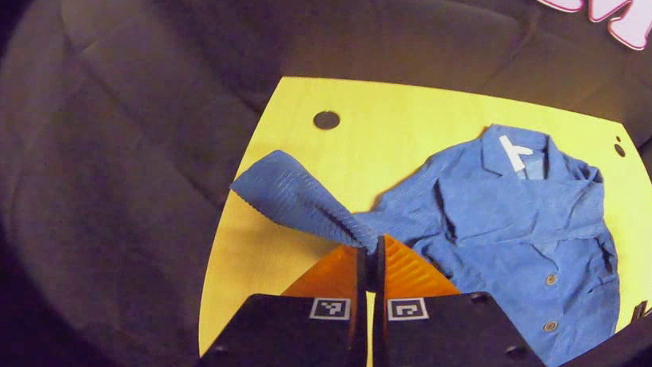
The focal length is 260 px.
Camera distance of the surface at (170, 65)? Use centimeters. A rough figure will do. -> 42 cm
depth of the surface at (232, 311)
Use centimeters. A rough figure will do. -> 37 cm
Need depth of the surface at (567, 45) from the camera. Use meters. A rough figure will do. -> 0.25 m
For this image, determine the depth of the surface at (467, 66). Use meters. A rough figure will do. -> 0.40 m
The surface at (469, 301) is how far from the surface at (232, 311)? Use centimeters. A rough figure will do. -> 43 cm
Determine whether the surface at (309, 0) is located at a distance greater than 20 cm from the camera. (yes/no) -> yes
